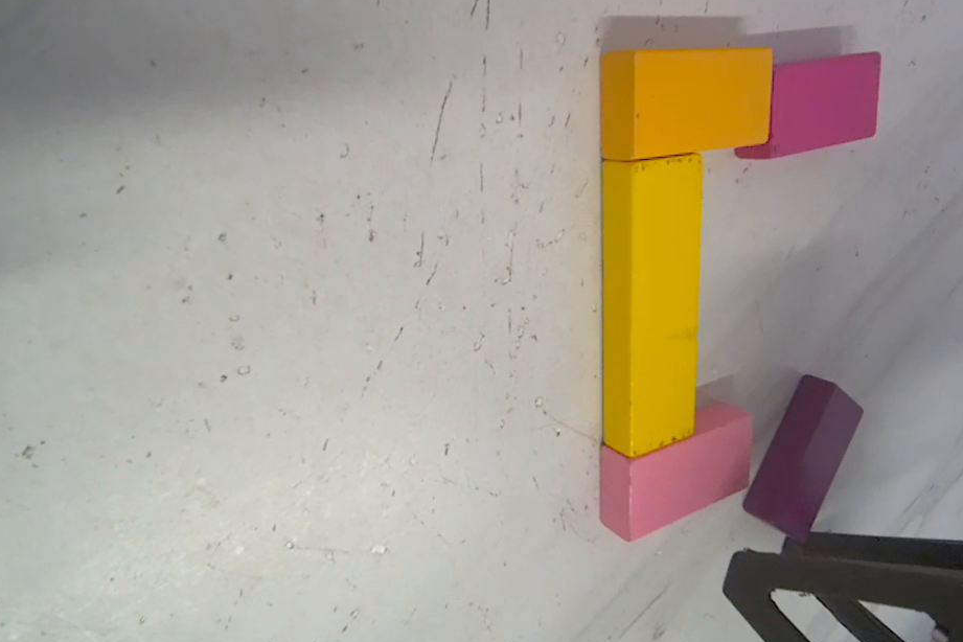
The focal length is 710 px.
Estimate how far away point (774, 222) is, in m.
0.269
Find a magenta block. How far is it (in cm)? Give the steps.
Pixel: (824, 95)
Edge pixels: (802, 61), (813, 151)
Size in pixels = √((813 - 802)² + (151 - 61)²) = 91 px
Physical size ≈ 2.9 cm
Depth = focal length × physical size / size in pixels = 710 × 2.9 / 91 = 22.6 cm
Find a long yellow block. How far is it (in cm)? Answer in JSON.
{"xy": [649, 301], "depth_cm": 22.3}
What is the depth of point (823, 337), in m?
0.300
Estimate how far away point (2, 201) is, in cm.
14.5
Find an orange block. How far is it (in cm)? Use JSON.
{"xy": [680, 99], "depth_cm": 21.2}
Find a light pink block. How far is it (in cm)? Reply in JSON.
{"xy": [671, 481], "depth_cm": 24.4}
